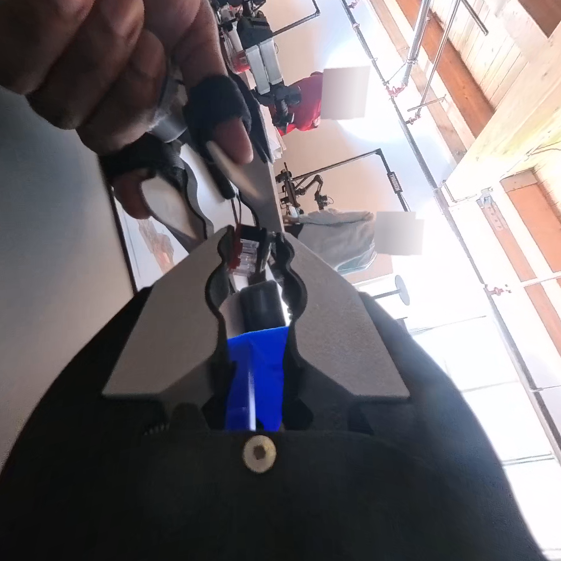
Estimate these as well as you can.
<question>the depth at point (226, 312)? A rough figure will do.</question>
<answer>0.4 m</answer>
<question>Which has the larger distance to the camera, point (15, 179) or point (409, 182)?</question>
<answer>point (409, 182)</answer>
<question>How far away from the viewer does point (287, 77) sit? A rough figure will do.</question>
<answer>4.1 m</answer>
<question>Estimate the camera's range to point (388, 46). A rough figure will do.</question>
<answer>4.2 m</answer>
